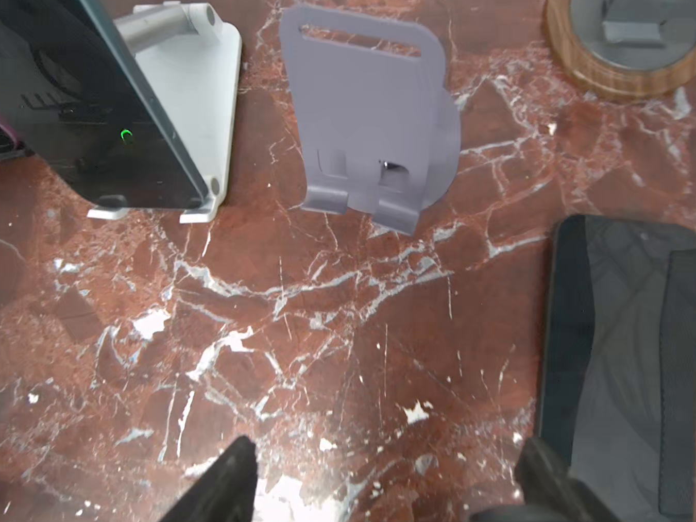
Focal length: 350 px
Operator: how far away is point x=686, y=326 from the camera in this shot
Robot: 15.6 centimetres
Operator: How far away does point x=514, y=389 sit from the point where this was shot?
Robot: 17.4 centimetres
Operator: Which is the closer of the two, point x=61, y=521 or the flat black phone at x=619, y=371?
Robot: the flat black phone at x=619, y=371
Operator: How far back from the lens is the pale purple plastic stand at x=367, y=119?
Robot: 13.8 centimetres
